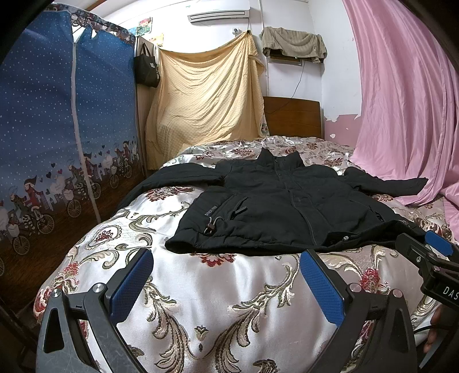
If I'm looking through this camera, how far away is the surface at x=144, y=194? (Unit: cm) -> Somewhere near 49.0 cm.
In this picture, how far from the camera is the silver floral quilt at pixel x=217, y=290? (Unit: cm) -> The camera is 15.5 cm from the silver floral quilt at pixel x=217, y=290.
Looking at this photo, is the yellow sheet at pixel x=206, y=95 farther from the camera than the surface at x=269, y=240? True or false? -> True.
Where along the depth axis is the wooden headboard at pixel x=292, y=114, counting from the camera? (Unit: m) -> Looks like 1.806 m.
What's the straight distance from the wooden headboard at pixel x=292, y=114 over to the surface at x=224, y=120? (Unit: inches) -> Straight line: 34.8 in.
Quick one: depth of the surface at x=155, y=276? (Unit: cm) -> It's roughly 16.9 cm from the lens.
